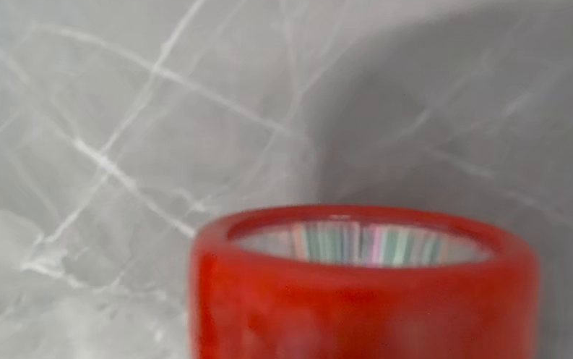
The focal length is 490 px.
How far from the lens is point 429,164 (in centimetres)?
8.6

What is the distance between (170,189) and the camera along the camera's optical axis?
0.332ft

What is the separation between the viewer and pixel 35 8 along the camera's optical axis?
0.11 metres

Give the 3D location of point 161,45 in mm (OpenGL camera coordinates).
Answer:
(-23, 23, -101)

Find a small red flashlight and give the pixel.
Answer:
[361, 357]

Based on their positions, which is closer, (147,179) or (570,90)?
(570,90)

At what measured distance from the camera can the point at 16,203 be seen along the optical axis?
11.2 centimetres

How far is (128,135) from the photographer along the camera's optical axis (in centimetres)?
10.4

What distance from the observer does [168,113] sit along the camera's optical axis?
10.1 centimetres

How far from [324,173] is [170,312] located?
4.3 cm

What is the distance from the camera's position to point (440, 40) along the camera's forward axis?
0.281ft

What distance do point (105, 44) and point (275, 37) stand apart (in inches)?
1.39

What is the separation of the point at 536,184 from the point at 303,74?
0.04 m

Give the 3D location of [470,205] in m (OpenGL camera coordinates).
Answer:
(0.033, -0.005, -0.084)

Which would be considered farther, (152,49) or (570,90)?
(152,49)

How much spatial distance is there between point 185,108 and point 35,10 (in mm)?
37

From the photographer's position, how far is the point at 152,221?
0.10 meters
